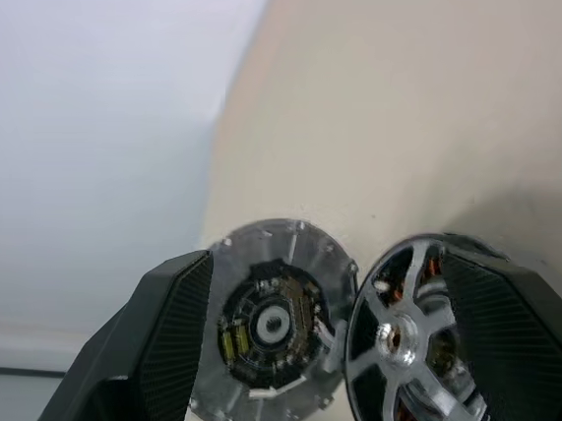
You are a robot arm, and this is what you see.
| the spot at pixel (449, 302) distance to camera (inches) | 4.4 |
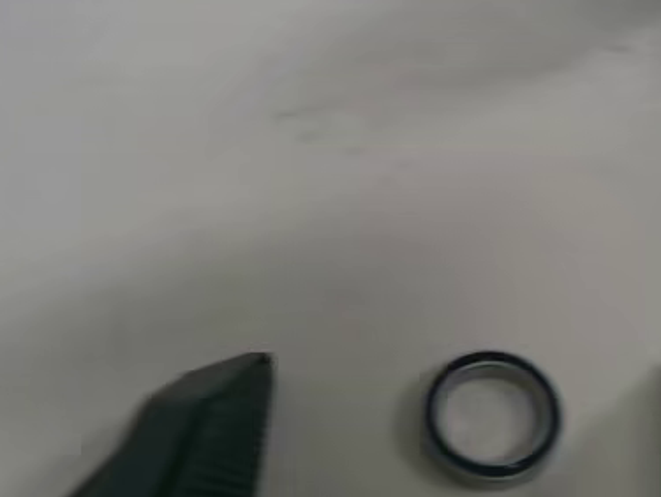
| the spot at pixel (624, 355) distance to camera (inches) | 3.8 |
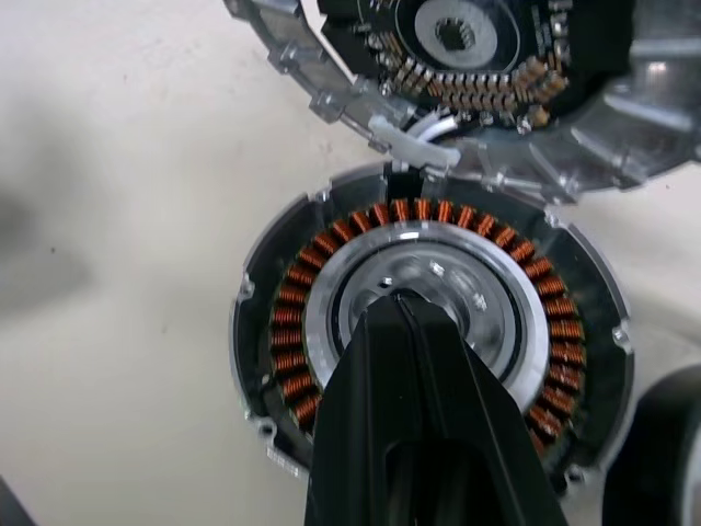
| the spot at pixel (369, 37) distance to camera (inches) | 3.6 |
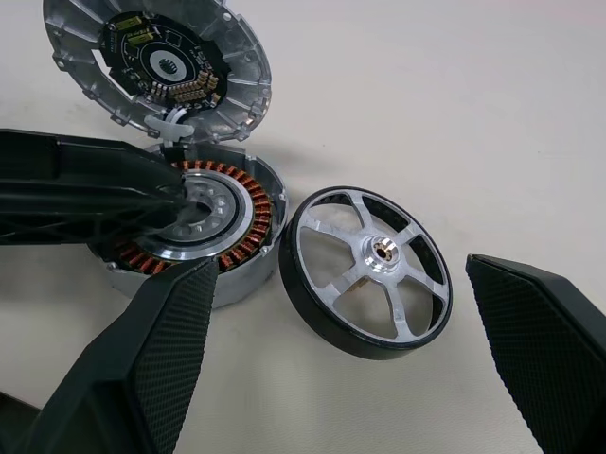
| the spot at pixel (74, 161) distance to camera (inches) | 5.3 |
